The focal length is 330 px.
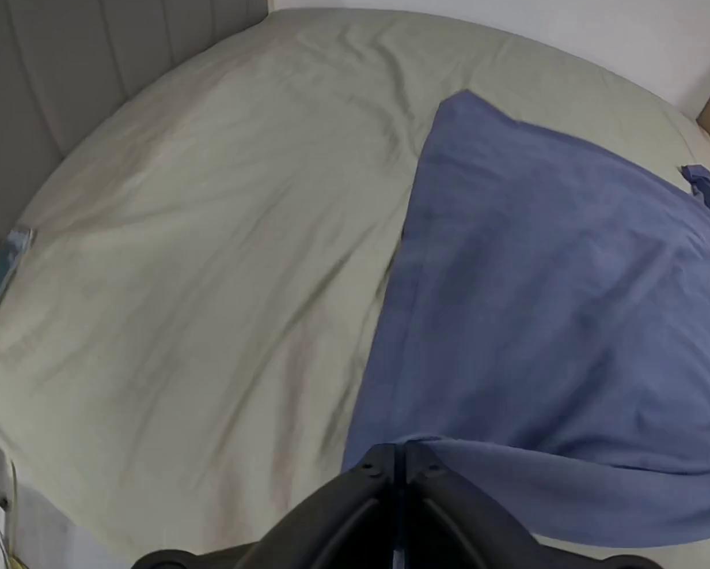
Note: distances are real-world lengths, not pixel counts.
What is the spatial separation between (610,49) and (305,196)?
1093 mm

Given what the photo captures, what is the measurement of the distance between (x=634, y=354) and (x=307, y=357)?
0.224m

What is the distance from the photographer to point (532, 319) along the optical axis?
189mm

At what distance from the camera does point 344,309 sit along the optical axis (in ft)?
0.665

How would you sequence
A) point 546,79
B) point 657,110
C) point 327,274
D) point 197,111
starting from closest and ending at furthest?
point 327,274, point 197,111, point 546,79, point 657,110

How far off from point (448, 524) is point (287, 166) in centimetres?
29.1

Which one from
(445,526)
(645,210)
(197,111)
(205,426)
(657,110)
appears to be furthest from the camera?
(657,110)

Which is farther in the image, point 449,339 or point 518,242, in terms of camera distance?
point 518,242

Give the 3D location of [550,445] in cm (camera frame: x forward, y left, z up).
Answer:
(14.4, -10.6, -8.9)

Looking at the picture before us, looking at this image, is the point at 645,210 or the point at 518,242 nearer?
the point at 518,242

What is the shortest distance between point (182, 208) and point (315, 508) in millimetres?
269

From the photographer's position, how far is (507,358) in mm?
175

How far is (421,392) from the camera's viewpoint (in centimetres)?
16.8

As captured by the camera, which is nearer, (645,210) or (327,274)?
(327,274)

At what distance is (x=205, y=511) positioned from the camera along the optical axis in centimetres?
13.6

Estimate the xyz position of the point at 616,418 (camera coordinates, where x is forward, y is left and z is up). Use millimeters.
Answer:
(145, -159, -82)

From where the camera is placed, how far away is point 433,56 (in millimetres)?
474

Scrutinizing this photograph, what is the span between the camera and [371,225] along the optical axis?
242 millimetres

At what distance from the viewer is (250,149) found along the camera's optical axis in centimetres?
30.5

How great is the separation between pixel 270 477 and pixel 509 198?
0.267 meters

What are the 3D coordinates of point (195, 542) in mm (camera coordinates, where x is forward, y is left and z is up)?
(126, 92, -133)

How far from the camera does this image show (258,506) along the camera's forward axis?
0.455ft

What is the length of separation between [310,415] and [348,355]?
0.133ft
